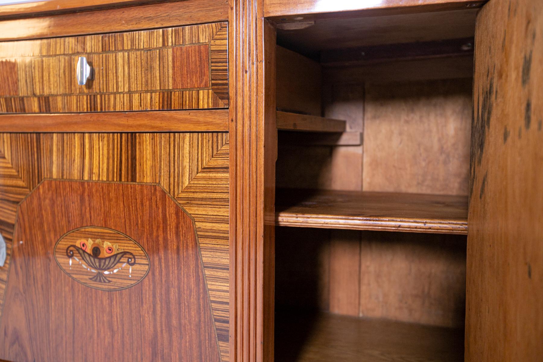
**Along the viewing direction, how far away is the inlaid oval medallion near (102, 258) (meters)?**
1.182 meters

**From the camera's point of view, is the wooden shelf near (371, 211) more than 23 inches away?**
yes

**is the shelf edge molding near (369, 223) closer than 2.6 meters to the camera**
yes

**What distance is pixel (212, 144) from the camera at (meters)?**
1.113 meters

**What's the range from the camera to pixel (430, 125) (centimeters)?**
149.4 centimeters

